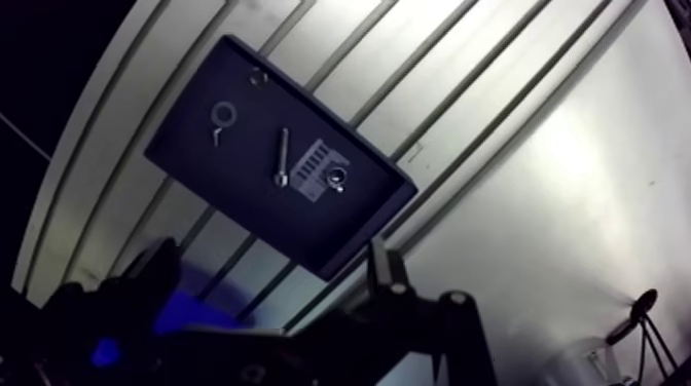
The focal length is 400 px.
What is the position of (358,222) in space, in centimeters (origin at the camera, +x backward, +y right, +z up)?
(-37.4, 1.6, -1.8)

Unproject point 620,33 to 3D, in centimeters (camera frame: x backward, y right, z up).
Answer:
(-30.0, 28.6, 17.5)

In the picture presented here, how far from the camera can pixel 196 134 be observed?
12.92 inches

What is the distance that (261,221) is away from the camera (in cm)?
36.9

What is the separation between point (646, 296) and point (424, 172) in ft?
1.450

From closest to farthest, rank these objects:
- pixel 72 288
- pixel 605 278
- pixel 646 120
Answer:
pixel 72 288 → pixel 646 120 → pixel 605 278

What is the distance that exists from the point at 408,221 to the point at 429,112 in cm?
11.1

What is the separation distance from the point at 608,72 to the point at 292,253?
1.219 feet

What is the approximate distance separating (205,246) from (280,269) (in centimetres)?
8.1

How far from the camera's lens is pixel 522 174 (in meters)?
0.363

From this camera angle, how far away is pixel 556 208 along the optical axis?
0.383 metres

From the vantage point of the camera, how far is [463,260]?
1.316 feet

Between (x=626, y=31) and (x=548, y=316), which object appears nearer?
(x=626, y=31)

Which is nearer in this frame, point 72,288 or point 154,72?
point 72,288

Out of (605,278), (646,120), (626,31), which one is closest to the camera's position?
(626,31)

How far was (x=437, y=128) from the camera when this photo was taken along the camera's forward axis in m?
0.348

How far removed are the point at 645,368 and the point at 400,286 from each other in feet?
2.590

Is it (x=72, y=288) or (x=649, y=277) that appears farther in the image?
(x=649, y=277)

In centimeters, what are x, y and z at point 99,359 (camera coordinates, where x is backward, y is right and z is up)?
(-34.5, -26.4, -17.0)

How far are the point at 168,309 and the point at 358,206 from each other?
0.226 metres

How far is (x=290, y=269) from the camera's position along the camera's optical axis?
16.01 inches

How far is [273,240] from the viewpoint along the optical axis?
366 mm

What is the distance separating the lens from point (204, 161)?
0.339 metres
